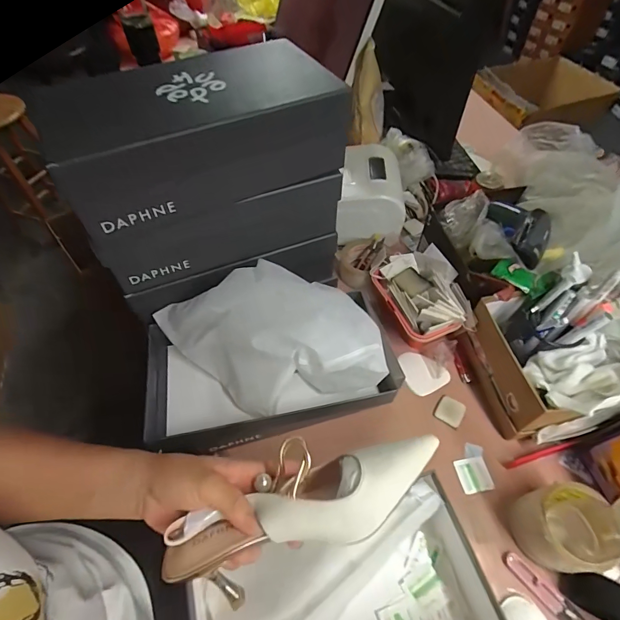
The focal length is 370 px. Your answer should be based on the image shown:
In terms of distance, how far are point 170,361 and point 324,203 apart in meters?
0.301

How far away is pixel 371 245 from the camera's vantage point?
0.734m

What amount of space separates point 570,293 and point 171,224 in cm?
53.8

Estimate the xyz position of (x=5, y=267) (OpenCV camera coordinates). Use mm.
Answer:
(-1277, -180, 1560)

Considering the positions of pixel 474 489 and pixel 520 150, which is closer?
pixel 474 489

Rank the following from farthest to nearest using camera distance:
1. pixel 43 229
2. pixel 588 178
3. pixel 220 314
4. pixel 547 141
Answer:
pixel 43 229 > pixel 547 141 > pixel 588 178 > pixel 220 314

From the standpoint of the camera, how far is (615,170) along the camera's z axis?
59.4 centimetres

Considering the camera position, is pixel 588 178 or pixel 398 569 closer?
pixel 398 569

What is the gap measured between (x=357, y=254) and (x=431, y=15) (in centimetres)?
70.1

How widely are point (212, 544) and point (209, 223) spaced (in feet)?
1.053

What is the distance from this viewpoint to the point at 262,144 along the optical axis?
0.390 metres

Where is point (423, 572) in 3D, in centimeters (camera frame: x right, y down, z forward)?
(13.7, 31.7, 44.8)

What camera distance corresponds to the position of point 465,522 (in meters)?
0.472

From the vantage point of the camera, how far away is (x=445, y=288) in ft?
2.019

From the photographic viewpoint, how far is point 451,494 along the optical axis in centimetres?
49.3

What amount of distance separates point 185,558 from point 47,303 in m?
1.597

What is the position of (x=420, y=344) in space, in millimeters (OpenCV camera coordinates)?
(189, 60, 638)

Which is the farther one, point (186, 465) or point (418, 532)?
point (418, 532)

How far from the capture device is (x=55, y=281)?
62.55 inches

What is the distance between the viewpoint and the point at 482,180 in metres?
0.739

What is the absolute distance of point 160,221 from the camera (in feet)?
1.295

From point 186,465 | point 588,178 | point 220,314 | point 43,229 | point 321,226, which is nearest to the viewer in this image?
point 186,465

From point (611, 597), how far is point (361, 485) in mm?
382
